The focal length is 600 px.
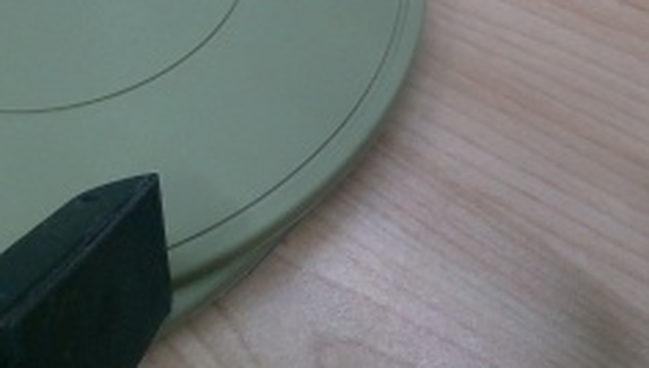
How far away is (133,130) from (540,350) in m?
0.083

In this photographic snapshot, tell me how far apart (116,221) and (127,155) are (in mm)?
28

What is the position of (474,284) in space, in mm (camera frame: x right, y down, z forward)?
(30, 20, 117)

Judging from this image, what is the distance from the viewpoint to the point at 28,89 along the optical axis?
10.7 centimetres

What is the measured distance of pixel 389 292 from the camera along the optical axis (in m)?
0.116

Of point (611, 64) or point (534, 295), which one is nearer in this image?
point (534, 295)

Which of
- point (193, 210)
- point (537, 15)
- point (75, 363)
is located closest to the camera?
point (75, 363)

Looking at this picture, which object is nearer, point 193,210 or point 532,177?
point 193,210

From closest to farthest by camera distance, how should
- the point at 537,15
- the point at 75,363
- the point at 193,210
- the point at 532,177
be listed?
1. the point at 75,363
2. the point at 193,210
3. the point at 532,177
4. the point at 537,15

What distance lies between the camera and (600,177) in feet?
0.416

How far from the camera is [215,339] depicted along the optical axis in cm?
11.3

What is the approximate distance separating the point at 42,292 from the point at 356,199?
71 millimetres

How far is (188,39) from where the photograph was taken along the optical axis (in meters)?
0.112

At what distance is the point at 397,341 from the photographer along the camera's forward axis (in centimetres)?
11.2

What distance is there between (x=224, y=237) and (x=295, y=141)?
0.021m

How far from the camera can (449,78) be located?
139 millimetres

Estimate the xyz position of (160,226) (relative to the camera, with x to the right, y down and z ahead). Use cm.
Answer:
(-2.2, 0.6, 8.6)

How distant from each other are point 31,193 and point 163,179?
2.0 centimetres

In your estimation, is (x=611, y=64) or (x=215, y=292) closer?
(x=215, y=292)

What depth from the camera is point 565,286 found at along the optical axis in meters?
0.116

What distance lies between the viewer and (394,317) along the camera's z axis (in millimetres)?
114

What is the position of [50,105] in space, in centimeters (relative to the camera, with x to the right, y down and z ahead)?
(-4.6, -1.3, 10.5)

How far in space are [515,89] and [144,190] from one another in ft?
0.301
